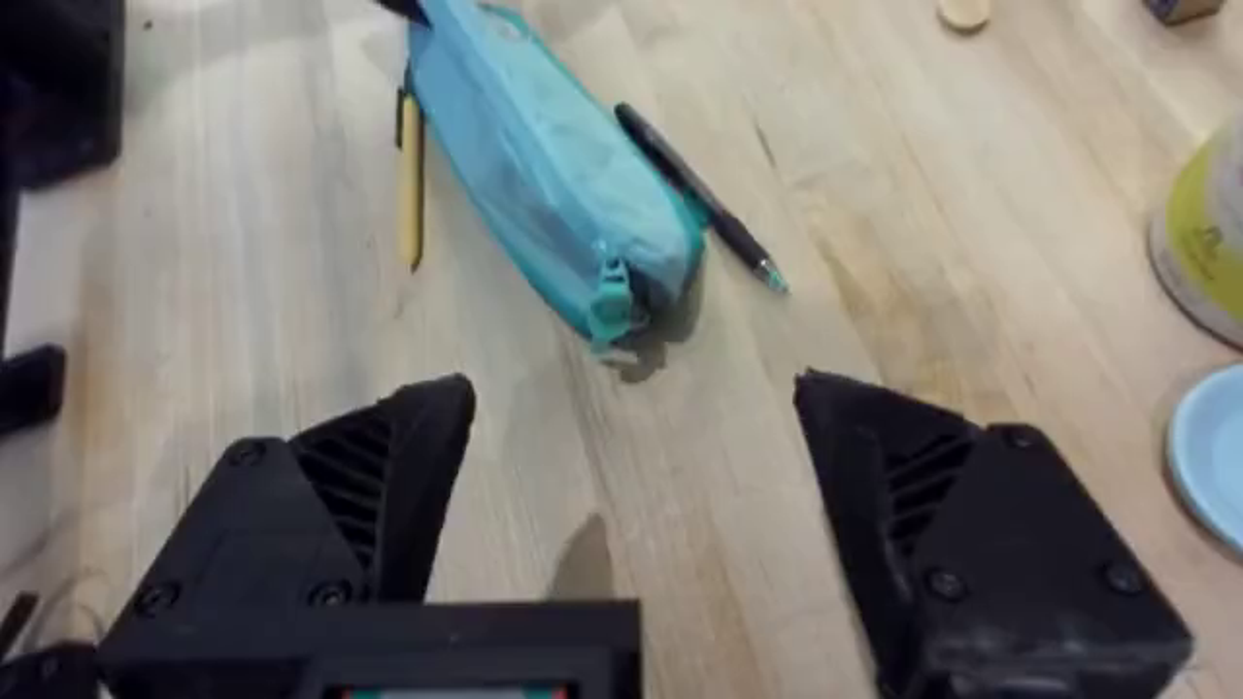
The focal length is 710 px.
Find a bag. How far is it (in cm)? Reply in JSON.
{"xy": [597, 230], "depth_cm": 28.6}
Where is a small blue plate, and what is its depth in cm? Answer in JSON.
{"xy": [1207, 426], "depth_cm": 27.5}
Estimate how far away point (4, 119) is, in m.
0.476
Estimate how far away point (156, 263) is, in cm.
41.8
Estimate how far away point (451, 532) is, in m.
0.324
